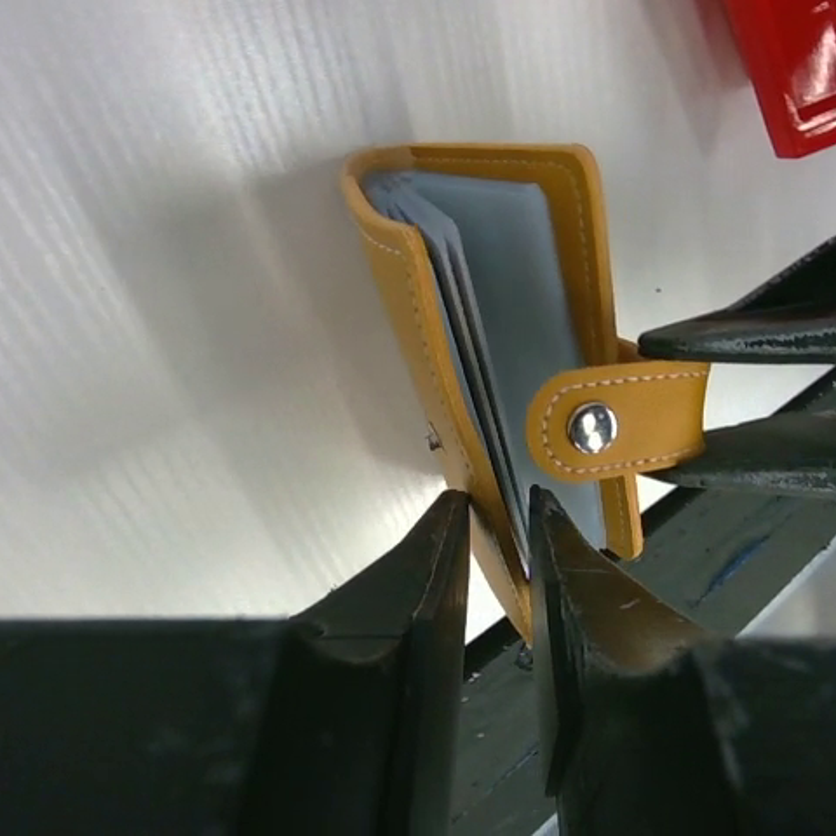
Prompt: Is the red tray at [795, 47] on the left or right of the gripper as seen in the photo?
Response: Right

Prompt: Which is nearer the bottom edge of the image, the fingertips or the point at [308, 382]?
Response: The fingertips

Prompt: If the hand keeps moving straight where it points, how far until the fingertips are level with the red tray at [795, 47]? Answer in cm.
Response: Approx. 13.6 cm

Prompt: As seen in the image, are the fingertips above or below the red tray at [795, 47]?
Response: Below

